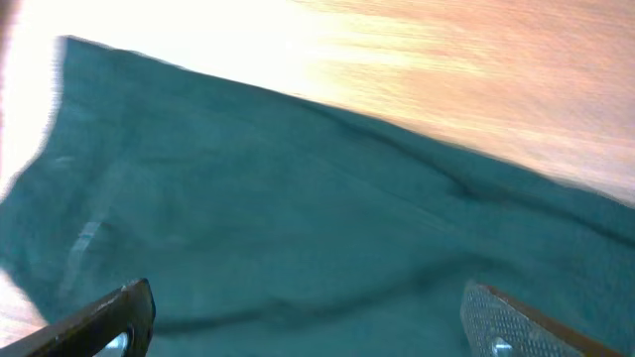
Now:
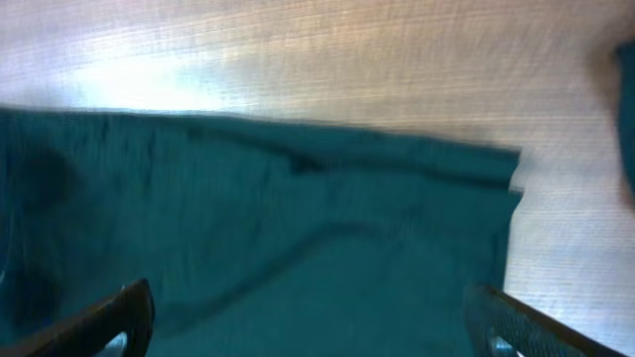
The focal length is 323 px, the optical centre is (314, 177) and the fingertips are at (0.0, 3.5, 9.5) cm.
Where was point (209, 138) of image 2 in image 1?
[367, 139]
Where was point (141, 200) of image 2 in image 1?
[268, 183]
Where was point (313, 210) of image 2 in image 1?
[456, 237]
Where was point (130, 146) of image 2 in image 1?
[271, 125]
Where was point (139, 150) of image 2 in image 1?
[280, 132]
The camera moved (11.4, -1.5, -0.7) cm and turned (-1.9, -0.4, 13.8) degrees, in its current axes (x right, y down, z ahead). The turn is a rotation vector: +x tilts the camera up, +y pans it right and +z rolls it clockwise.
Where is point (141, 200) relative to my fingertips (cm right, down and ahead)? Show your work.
Same point in image 1: (268, 183)
Lens distortion: small
With the camera's turn undone = (268, 183) rotated by (1.9, 0.4, -13.8) degrees = (272, 183)
Shift in x = 272 - 141 = 131 px
Pixels from centre = 272 - 314 = -42 px
Depth = (focal length × move right - pixels from centre × move ahead) / shift = (323 × 11.4 - (-42) × (-0.7)) / 131 = (3682.2 - 29.4) / 131 = 3652.8 / 131 = 27.9 cm
Right of the camera ≈ -15.1 cm
Down from the camera ≈ 2.0 cm
Offset = (right, down, depth) - fingertips = (-15.1, 2.0, 27.9) - (0.0, 3.5, 9.5) = (-15.1, -1.5, 18.4) cm
Between the fingers? no
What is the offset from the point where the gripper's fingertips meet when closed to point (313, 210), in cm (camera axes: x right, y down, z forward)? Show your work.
Same point in image 1: (456, 237)
Lens distortion: small
With the camera's turn undone = (456, 237) rotated by (1.9, 0.4, -13.8) degrees = (467, 191)
Shift in x = 467 - 313 = 154 px
Pixels from centre = 467 - 314 = 153 px
Depth = (focal length × move right - pixels from centre × move ahead) / shift = (323 × 11.4 - 153 × (-0.7)) / 154 = (3682.2 - (-107.1)) / 154 = 3789.3 / 154 = 24.6 cm
Right of the camera = (x - centre x) × depth / focal length = (313 - 314) × 24.6 / 323 = -0.1 cm
Down from the camera = (y - centre y) × depth / focal length = (210 - 177) × 24.6 / 323 = 2.5 cm
Offset = (right, down, depth) - fingertips = (-0.1, 2.5, 24.6) - (0.0, 3.5, 9.5) = (-0.1, -1.0, 15.1) cm
Between the fingers? no
